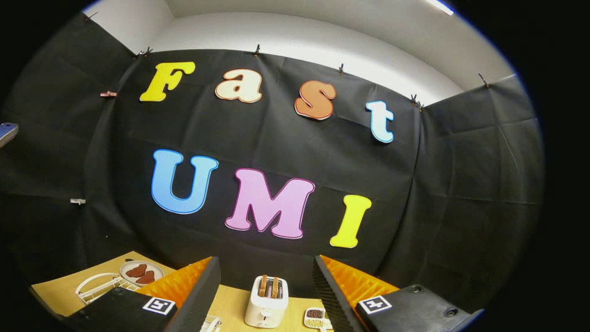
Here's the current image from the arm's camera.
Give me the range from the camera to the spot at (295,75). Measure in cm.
92.4cm
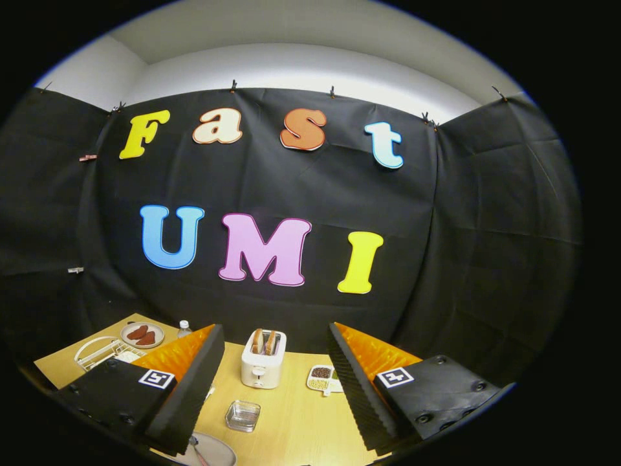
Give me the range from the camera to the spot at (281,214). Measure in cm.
81.4cm
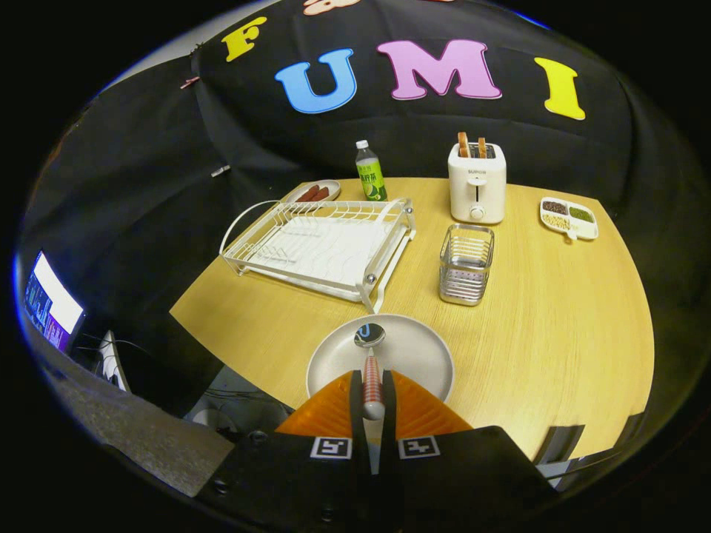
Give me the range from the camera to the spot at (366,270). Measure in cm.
34.5cm
